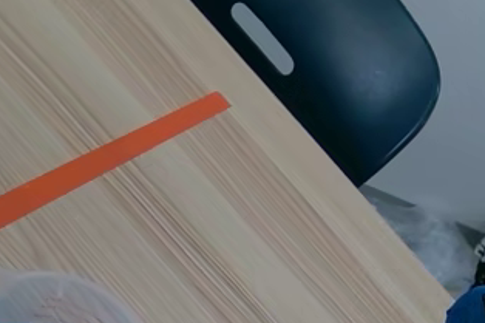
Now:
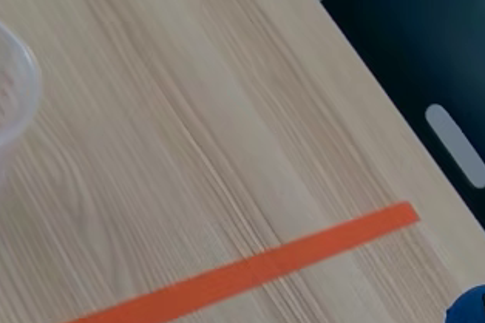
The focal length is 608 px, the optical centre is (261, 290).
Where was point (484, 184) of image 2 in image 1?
[289, 71]
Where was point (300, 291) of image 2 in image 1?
[135, 176]
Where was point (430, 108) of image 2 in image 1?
[234, 7]
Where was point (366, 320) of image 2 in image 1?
[195, 193]
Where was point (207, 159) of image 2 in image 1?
[34, 73]
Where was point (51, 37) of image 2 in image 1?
out of view
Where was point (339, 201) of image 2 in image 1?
[158, 98]
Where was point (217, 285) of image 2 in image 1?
[63, 179]
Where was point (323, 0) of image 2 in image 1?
out of view
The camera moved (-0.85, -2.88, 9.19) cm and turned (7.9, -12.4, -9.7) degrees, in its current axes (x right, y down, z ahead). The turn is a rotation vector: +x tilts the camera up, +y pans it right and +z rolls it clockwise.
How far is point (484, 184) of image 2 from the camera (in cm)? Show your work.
Same point in image 1: (289, 71)
Lens distortion: small
Without the rotation = (289, 71) rotated by (-7.9, 12.4, 9.7) degrees = (450, 174)
Disparity in x = 450 - 484 = -34 px
Pixels from centre = 450 - 261 = 189 px
Depth = (focal length * move right - pixels from centre * move ahead) / disparity = (608 * (-0.85) - 189 * 9.19) / (-34) = (-516.8 - 1736.91) / (-34) = -2253.71 / (-34) = 66.3 cm
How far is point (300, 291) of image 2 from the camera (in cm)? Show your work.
Same point in image 1: (135, 176)
Lens distortion: small
Without the rotation = (135, 176) rotated by (-7.9, 12.4, 9.7) degrees = (282, 254)
Disparity in y = 254 - 291 = -37 px
Pixels from centre = 254 - 290 = -36 px
Depth = (focal length * move down - pixels from centre * move ahead) / disparity = (608 * (-2.88) - (-36) * 9.19) / (-37) = (-1751.04 - (-330.84)) / (-37) = -1420.2 / (-37) = 38.4 cm
